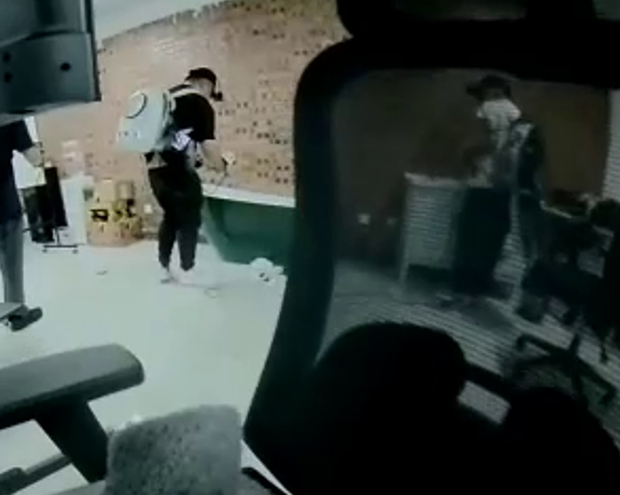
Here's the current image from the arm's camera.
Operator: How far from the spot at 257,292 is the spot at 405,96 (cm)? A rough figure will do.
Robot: 207
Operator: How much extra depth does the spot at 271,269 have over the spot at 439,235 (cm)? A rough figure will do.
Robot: 241
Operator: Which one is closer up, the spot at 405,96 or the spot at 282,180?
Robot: spot at 405,96
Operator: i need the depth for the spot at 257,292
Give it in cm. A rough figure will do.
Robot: 230
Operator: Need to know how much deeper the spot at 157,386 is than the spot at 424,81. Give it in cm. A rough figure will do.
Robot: 86
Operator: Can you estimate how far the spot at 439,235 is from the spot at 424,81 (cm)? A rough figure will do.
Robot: 15
